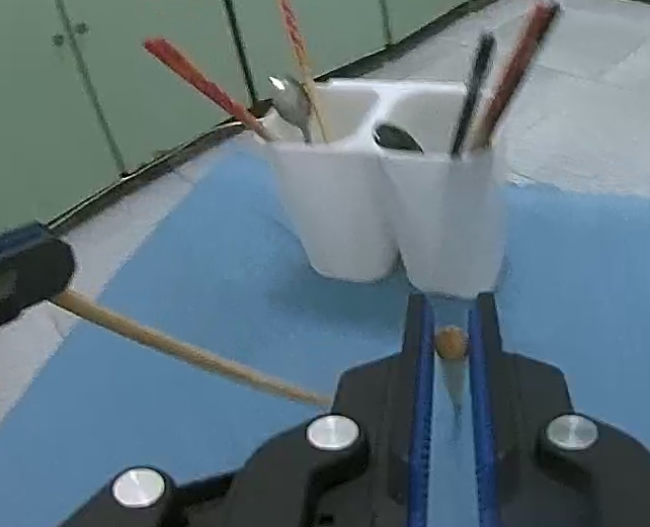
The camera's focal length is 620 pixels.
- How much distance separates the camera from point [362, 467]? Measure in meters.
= 0.08
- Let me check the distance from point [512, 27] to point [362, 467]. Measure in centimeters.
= 213
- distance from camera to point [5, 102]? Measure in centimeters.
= 131
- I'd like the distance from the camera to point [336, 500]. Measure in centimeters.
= 8
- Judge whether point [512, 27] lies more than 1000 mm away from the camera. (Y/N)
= Y.
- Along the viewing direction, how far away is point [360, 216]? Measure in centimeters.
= 40
